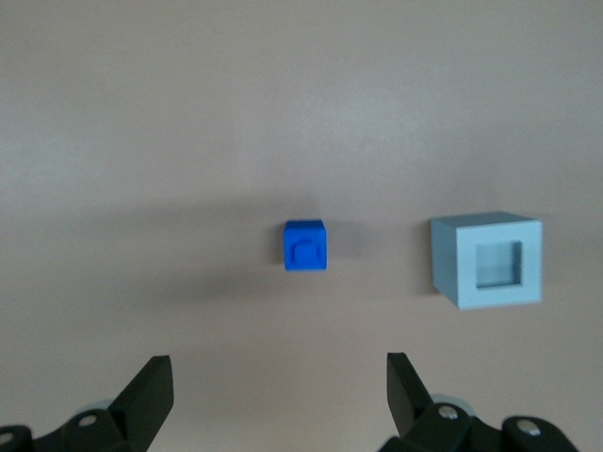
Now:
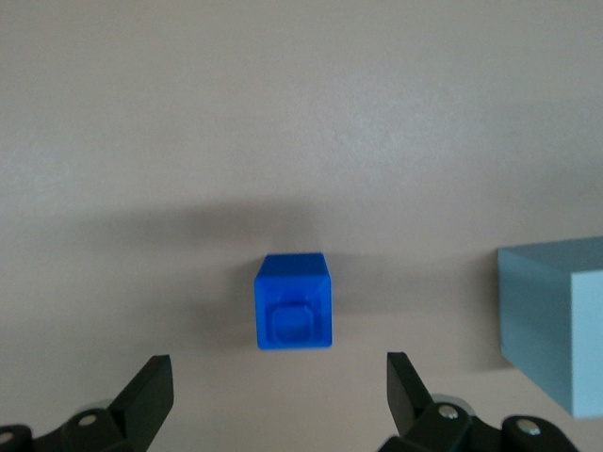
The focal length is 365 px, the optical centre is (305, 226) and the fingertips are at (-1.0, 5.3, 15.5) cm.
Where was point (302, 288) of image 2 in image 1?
[310, 235]
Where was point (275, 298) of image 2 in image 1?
[295, 241]
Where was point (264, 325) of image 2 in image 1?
[289, 254]
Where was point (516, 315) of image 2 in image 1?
[438, 258]
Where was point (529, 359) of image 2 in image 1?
[445, 284]
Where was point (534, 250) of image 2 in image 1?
[451, 219]
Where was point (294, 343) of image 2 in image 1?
[306, 265]
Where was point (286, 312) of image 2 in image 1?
[302, 247]
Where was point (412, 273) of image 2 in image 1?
[377, 233]
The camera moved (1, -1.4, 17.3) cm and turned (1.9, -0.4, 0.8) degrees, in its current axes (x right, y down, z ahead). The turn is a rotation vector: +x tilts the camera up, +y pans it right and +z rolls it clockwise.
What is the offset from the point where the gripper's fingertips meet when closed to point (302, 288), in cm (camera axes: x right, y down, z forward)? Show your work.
Same point in image 1: (310, 235)
Lens distortion: small
Corrected for the turn = (310, 235) rotated by (-1.9, 0.4, -0.8) degrees = (313, 247)
Parallax in y = 247 - 288 = -41 px
Pixels from centre = 247 - 226 = 21 px
Depth = (focal length * move down - pixels from centre * move ahead) / parallax = (365 * (-1.4) - 21 * 17.3) / (-41) = (-511 - 363.3) / (-41) = -874.3 / (-41) = 21.3 cm
Right of the camera = (x - centre x) * depth / focal length = (302 - 305) * 21.3 / 365 = -0.2 cm
Down from the camera = (y - centre y) * depth / focal length = (288 - 226) * 21.3 / 365 = 3.6 cm
Offset = (right, down, depth) - fingertips = (-0.2, 3.6, 21.3) - (-1.0, 5.3, 15.5) = (0.8, -1.7, 5.8) cm
Would closing now pinch that exact spot? no
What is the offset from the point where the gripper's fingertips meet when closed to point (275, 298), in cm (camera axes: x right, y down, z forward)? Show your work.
Same point in image 1: (295, 241)
Lens distortion: small
Corrected for the turn = (295, 241) rotated by (-1.9, 0.4, -0.8) degrees = (298, 253)
Parallax in y = 253 - 298 = -45 px
Pixels from centre = 253 - 226 = 27 px
Depth = (focal length * move down - pixels from centre * move ahead) / parallax = (365 * (-1.4) - 27 * 17.3) / (-45) = (-511 - 467.1) / (-45) = -978.1 / (-45) = 21.7 cm
Right of the camera = (x - centre x) * depth / focal length = (275 - 305) * 21.7 / 365 = -1.8 cm
Down from the camera = (y - centre y) * depth / focal length = (298 - 226) * 21.7 / 365 = 4.3 cm
Offset = (right, down, depth) - fingertips = (-1.8, 4.3, 21.7) - (-1.0, 5.3, 15.5) = (-0.8, -1.0, 6.2) cm
Would closing now pinch that exact spot? no
